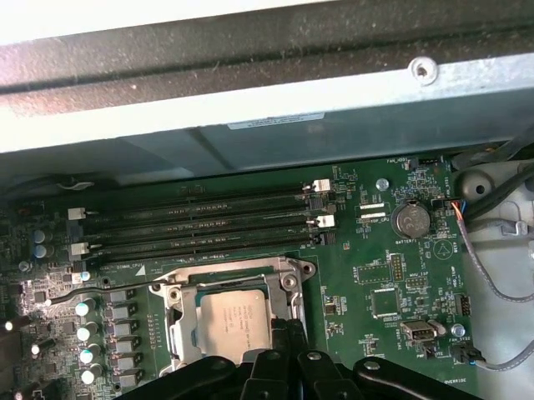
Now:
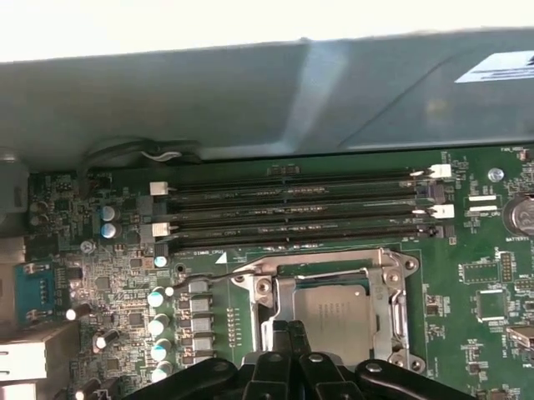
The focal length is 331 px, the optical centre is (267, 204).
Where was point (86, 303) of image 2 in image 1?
[26, 315]
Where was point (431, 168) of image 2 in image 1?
[314, 183]
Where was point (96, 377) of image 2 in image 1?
[37, 380]
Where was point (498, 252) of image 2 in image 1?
[389, 255]
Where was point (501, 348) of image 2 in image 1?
[396, 341]
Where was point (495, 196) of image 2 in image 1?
[383, 203]
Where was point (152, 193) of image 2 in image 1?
[70, 218]
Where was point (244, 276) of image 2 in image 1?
[160, 285]
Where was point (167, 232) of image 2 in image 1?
[85, 251]
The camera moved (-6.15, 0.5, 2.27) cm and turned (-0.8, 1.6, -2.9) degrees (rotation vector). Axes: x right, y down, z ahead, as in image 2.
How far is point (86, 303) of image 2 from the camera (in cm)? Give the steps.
Match in image 1: (26, 315)
Lens distortion: small
Corrected for the turn = (26, 315) rotated by (0.8, -1.6, 2.9) degrees = (7, 299)
Shift in x = 7 − 86 = -79 px
Pixels from centre = 7 − 267 = -260 px
Depth = (focal length × move right − pixels from centre × move ahead) ÷ shift = (331 × (-6.15) − (-260) × 2.27) ÷ (-79) = (-2035.65 − (-590.2)) ÷ (-79) = -1445.45 ÷ (-79) = 18.3 cm
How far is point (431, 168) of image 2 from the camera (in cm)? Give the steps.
Match in image 1: (314, 183)
Lens distortion: small
Corrected for the turn = (314, 183) rotated by (0.8, -1.6, 2.9) degrees = (306, 181)
Shift in x = 306 − 431 = -125 px
Pixels from centre = 306 − 267 = 39 px
Depth = (focal length × move right − pixels from centre × move ahead) ÷ shift = (331 × (-6.15) − 39 × 2.27) ÷ (-125) = (-2035.65 − 88.53) ÷ (-125) = -2124.18 ÷ (-125) = 17.0 cm
